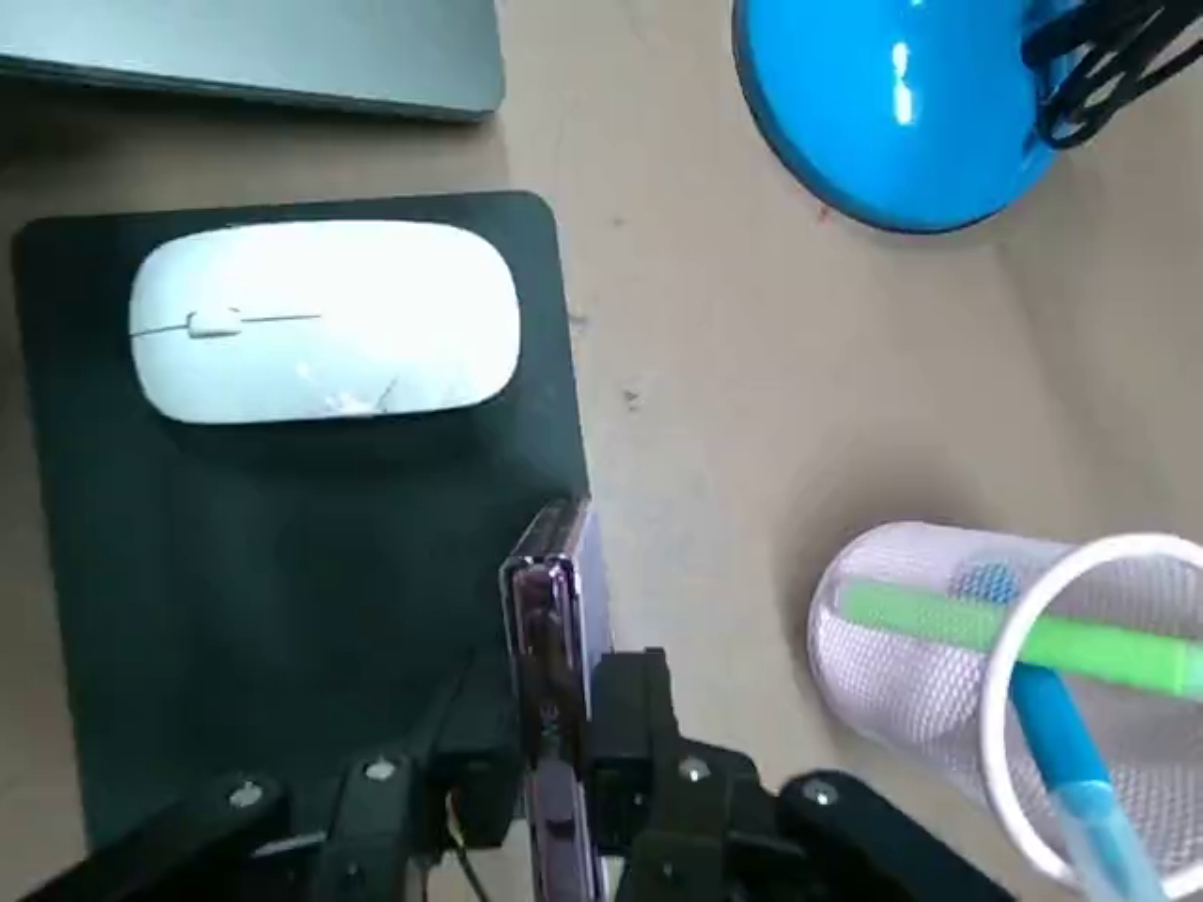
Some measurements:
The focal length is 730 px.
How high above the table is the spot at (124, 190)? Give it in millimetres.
0
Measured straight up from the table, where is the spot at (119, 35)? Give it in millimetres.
57
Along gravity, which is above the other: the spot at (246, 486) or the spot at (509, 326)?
spot at (509, 326)
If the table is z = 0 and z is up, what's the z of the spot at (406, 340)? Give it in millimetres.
25
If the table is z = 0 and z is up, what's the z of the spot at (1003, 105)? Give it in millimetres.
20
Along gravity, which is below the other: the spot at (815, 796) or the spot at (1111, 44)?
spot at (1111, 44)
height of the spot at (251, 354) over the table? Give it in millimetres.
25
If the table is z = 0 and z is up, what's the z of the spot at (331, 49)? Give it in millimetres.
40
